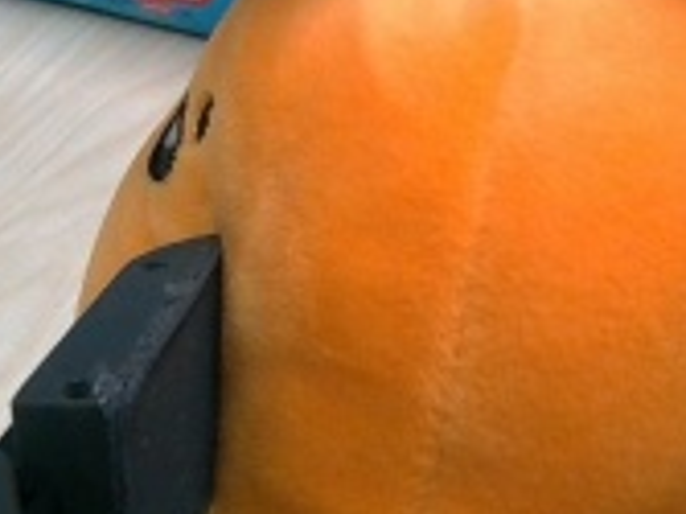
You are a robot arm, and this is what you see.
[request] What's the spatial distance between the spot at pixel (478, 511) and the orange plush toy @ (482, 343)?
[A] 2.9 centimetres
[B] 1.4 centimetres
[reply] [B] 1.4 centimetres
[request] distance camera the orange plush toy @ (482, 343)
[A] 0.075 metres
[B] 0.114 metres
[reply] [A] 0.075 metres
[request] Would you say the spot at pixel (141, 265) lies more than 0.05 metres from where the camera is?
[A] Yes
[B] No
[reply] [A] Yes
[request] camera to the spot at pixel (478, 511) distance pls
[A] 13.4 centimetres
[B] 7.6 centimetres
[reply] [B] 7.6 centimetres
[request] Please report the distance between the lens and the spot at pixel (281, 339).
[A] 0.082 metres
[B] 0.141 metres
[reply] [A] 0.082 metres
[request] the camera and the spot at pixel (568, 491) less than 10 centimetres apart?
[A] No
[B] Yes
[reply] [B] Yes
